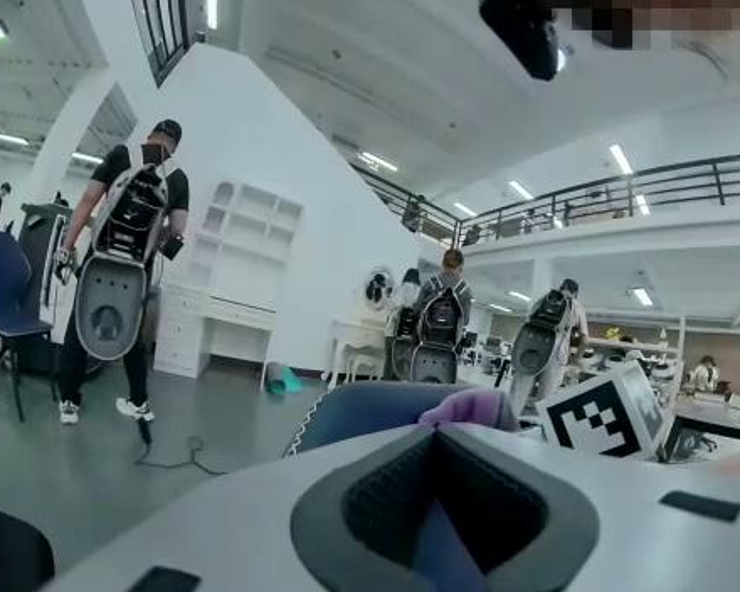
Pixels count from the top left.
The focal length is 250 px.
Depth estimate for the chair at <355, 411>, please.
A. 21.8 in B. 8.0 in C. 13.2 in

B.

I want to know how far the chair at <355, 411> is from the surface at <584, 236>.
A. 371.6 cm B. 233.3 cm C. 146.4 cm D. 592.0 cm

A.

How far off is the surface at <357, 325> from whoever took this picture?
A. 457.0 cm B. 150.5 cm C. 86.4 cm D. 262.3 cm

D.

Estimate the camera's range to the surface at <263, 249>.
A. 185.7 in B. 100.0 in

B.

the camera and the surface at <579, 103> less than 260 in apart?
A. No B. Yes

B.

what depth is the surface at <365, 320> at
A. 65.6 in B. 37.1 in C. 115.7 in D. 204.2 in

C.

